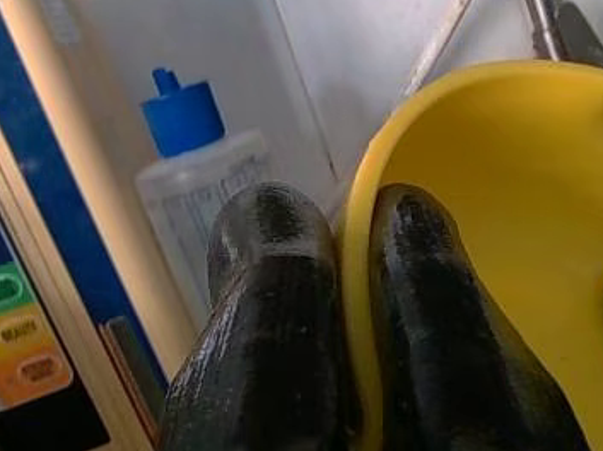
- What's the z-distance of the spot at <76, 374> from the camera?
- 11.4in.
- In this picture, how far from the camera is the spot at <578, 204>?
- 6.2in.
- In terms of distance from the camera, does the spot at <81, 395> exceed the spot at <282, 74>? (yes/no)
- No.
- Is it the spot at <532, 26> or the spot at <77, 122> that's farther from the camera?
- The spot at <532, 26>.
